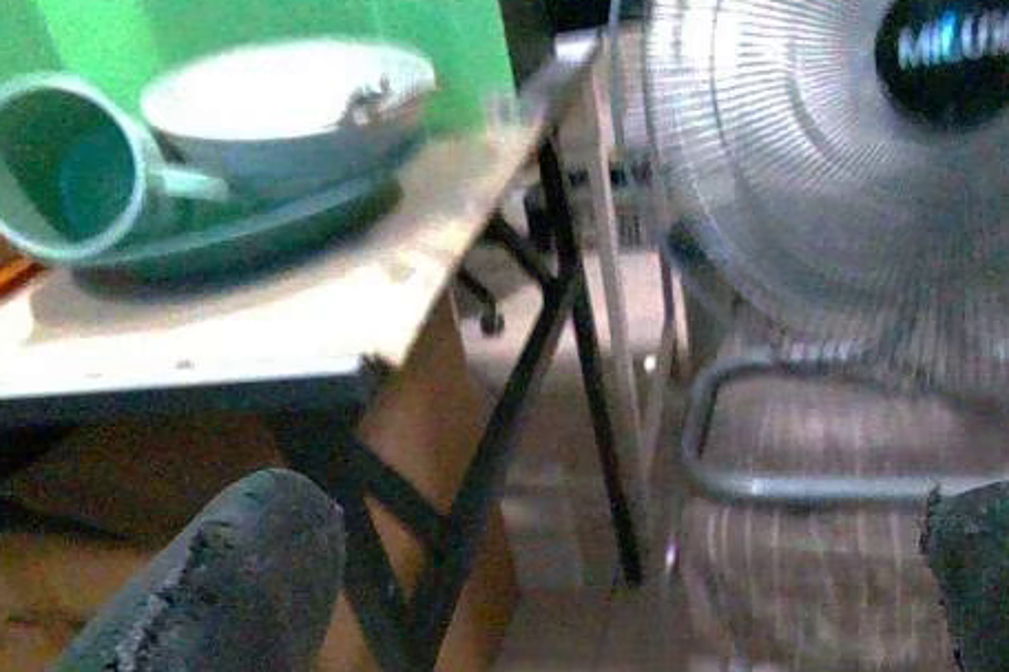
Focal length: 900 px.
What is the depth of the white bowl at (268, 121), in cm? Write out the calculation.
Physical size ≈ 13.3 cm
Opposite edges: (158, 134), (424, 103)
Size in pixels = √((424 − 158)² + (134 − 103)²) = 268 px
Distance = focal length × physical size ÷ size in pixels = 900 × 13.3 ÷ 268 = 44.7 cm
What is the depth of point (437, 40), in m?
0.583
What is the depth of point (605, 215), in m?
0.950
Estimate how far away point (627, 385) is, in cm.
105.0
